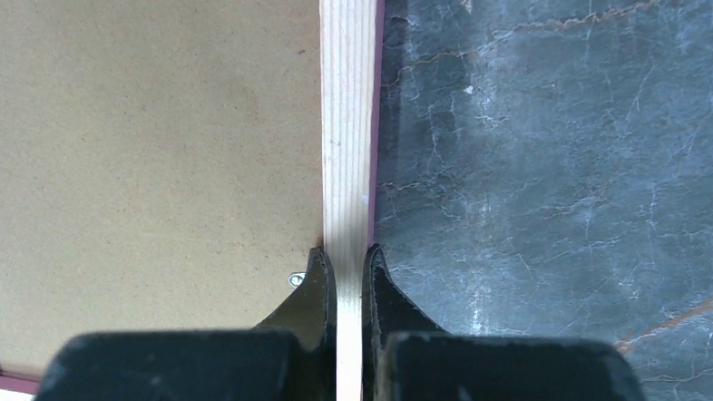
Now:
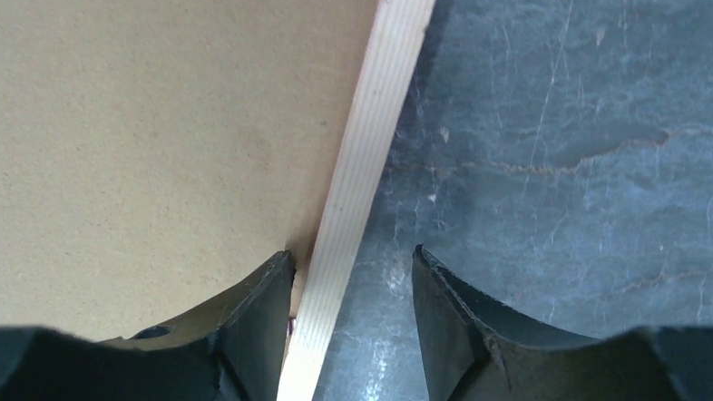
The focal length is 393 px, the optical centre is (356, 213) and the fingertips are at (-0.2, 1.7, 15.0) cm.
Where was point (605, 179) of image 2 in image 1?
[707, 0]
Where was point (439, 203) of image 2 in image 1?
[478, 94]
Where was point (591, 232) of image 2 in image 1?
[695, 82]
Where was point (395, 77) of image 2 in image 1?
out of view
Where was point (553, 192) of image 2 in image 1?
[630, 41]
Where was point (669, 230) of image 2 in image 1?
out of view
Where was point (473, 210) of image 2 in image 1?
[523, 93]
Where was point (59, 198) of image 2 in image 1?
[84, 191]
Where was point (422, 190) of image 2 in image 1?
[454, 84]
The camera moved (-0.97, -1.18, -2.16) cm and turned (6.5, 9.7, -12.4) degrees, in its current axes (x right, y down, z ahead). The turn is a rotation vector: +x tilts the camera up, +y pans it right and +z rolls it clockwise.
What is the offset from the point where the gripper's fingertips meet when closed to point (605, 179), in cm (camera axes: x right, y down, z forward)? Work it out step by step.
Match in image 1: (707, 0)
Lens distortion: small
With the camera's turn undone = (707, 0) rotated by (-6.5, -9.7, 12.4) degrees = (618, 136)
Parallax in y = 136 − 179 = -43 px
Pixels from centre = 136 − 213 = -77 px
Depth = (focal length × move down − pixels from centre × move ahead) ÷ parallax = (393 × (-1.18) − (-77) × (-2.16)) ÷ (-43) = (-463.74 − 166.32) ÷ (-43) = -630.06 ÷ (-43) = 14.7 cm
Right of the camera = (x − centre x) × depth ÷ focal length = (605 − 356) × 14.7 ÷ 393 = 9.3 cm
Down from the camera = (y − centre y) × depth ÷ focal length = (179 − 213) × 14.7 ÷ 393 = -1.3 cm
From the fingertips = (right, down, depth) − fingertips = (9.3, -1.3, 14.7) − (-0.2, 1.7, 15.0) = (9.5, -3.0, -0.3) cm
If I closed now, would that point be between the fingertips? no
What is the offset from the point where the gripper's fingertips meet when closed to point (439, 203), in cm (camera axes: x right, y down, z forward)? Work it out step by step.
Match in image 1: (478, 94)
Lens distortion: small
With the camera's turn undone = (478, 94) rotated by (-6.5, -9.7, 12.4) degrees = (423, 165)
Parallax in y = 165 − 203 = -38 px
Pixels from centre = 165 − 213 = -48 px
Depth = (focal length × move down − pixels from centre × move ahead) ÷ parallax = (393 × (-1.18) − (-48) × (-2.16)) ÷ (-38) = (-463.74 − 103.68) ÷ (-38) = -567.42 ÷ (-38) = 14.9 cm
Right of the camera = (x − centre x) × depth ÷ focal length = (439 − 356) × 14.9 ÷ 393 = 3.1 cm
Down from the camera = (y − centre y) × depth ÷ focal length = (203 − 213) × 14.9 ÷ 393 = -0.4 cm
From the fingertips = (right, down, depth) − fingertips = (3.1, -0.4, 14.9) − (-0.2, 1.7, 15.0) = (3.3, -2.1, -0.1) cm
If I closed now, would that point be between the fingertips? no
